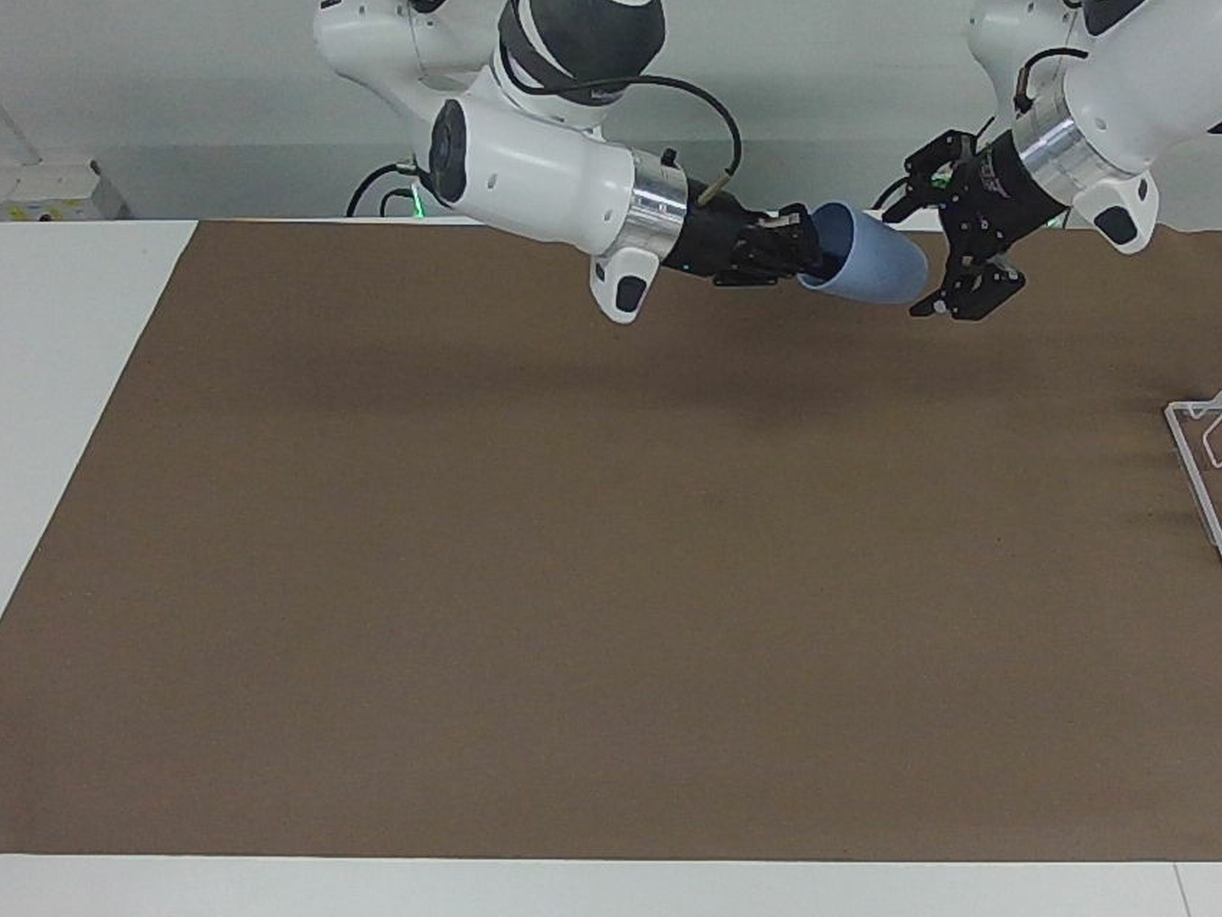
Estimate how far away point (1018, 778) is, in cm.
82.3
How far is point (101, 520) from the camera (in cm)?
96.2
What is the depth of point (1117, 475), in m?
1.015
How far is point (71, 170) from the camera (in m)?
1.855
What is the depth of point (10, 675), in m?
0.861
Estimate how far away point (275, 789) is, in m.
0.808
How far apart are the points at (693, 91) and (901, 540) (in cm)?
116.3
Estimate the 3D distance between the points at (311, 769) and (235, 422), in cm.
42.9
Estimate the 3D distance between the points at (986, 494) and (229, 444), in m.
0.869
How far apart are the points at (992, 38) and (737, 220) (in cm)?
62.9
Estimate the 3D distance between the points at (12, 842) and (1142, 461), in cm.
117.5
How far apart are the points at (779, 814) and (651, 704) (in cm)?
15.6
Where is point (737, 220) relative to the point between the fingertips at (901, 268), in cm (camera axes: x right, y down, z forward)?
-14.5, -2.8, -6.6
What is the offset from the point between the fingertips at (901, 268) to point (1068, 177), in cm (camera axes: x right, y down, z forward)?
8.2, -3.8, -16.8
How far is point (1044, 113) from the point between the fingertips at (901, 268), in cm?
20.1
